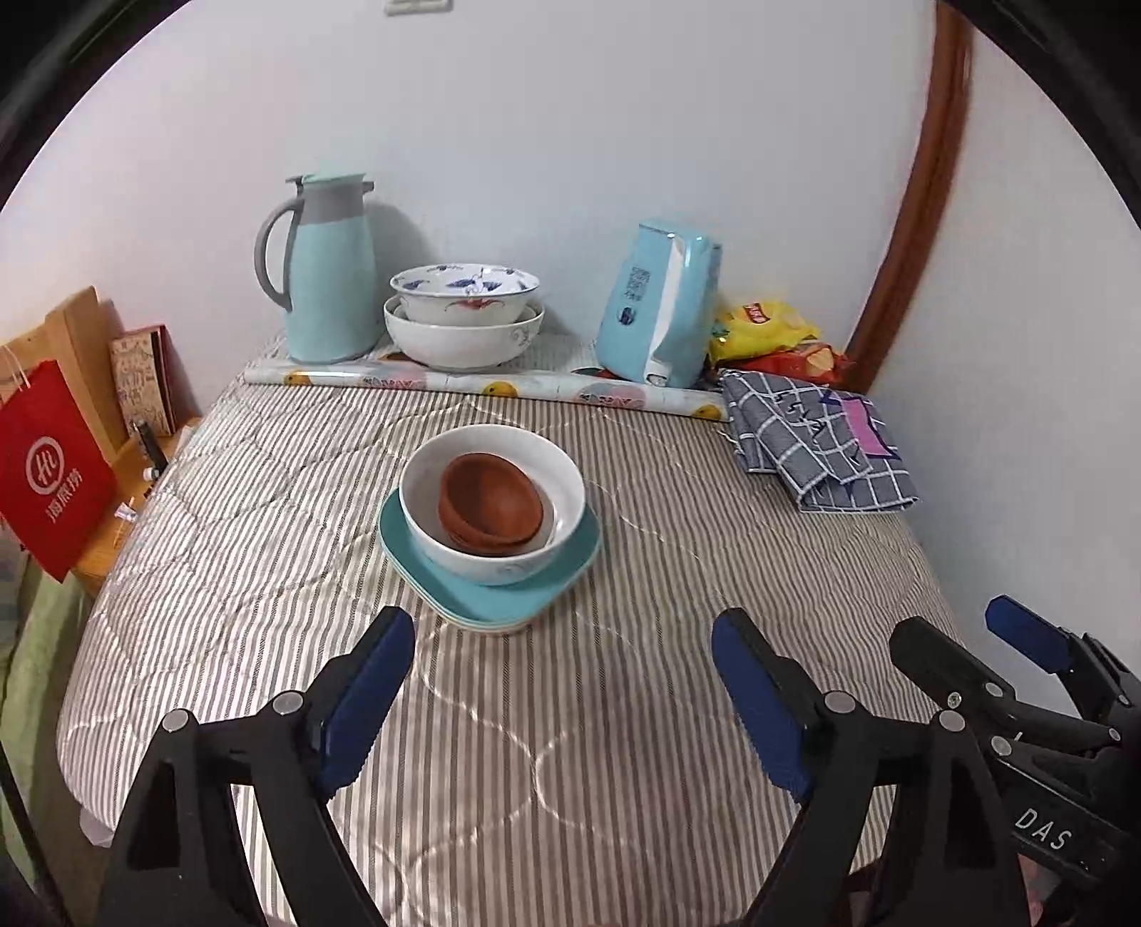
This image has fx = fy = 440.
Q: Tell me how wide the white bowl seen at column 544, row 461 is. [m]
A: 0.120 meters
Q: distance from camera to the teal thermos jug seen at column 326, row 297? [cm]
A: 42.7 centimeters
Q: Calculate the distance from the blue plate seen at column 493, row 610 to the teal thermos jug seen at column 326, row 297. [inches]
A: 16.5 inches
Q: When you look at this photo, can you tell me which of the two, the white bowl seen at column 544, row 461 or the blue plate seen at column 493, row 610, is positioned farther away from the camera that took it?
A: the white bowl
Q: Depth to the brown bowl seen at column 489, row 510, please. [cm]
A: 30.2 centimeters
